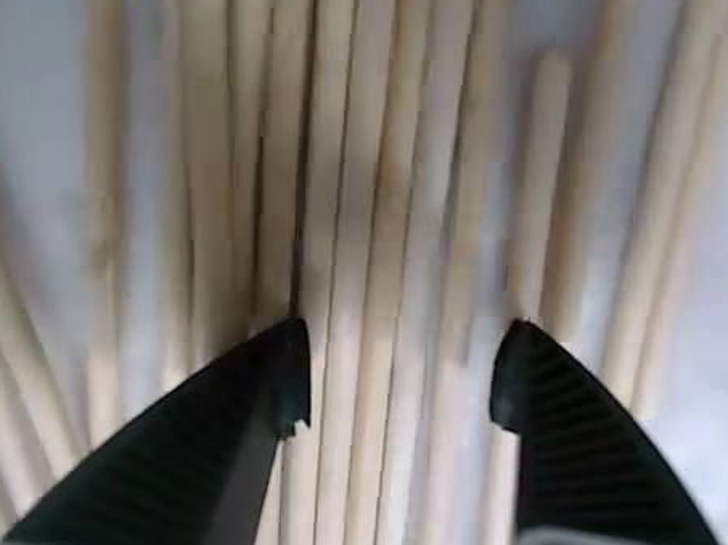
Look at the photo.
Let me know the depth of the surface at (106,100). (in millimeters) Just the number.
114

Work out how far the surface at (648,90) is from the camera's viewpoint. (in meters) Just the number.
0.121

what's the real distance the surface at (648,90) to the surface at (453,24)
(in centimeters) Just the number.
3.5

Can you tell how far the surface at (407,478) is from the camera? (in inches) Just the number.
5.9

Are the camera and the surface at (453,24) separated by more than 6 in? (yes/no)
no

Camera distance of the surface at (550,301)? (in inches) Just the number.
5.3

